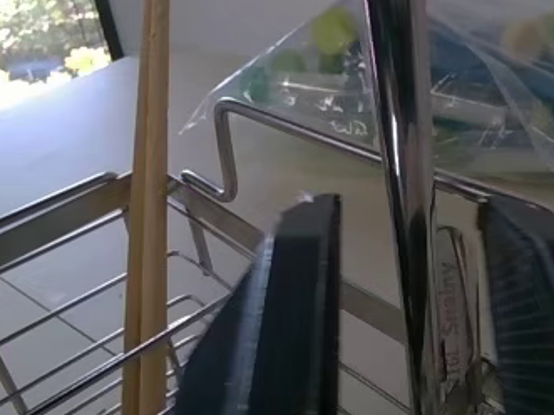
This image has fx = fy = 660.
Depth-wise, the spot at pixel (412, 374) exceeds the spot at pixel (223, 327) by 22 mm.
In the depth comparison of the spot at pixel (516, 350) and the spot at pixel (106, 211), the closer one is the spot at pixel (516, 350).
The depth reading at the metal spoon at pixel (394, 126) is 81 mm.
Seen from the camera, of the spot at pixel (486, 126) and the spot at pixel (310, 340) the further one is the spot at pixel (486, 126).
